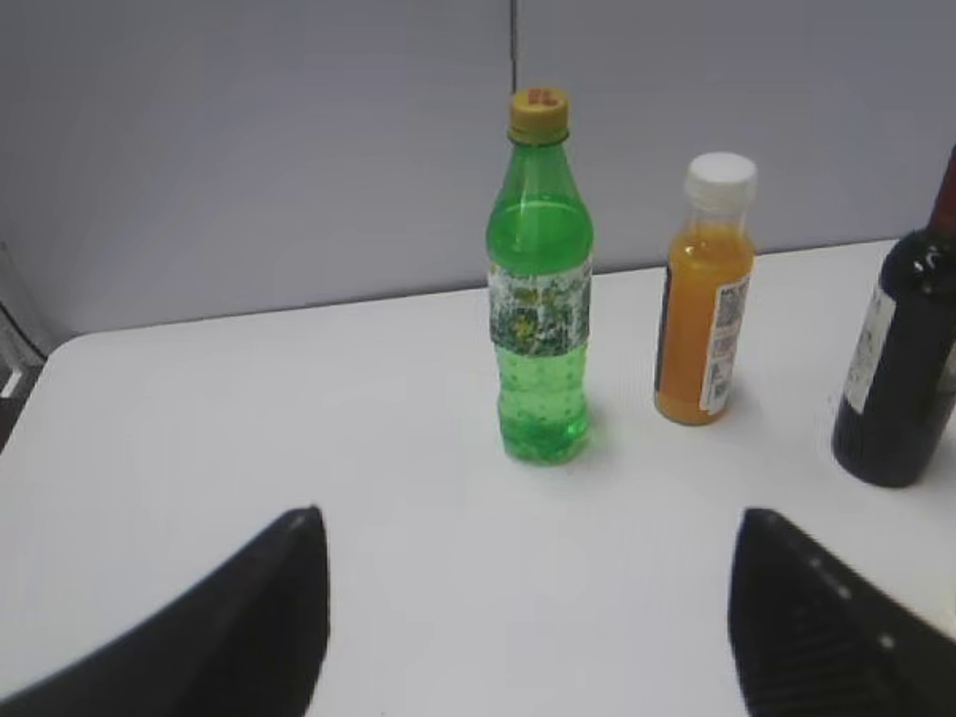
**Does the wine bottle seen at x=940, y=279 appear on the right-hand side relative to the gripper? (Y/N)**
Y.

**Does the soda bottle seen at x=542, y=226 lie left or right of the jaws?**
right

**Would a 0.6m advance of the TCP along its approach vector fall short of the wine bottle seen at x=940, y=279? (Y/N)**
N.

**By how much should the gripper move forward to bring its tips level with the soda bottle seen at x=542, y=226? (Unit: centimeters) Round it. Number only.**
28

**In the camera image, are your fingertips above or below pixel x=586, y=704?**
Above.

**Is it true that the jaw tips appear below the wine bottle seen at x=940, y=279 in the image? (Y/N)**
Y.

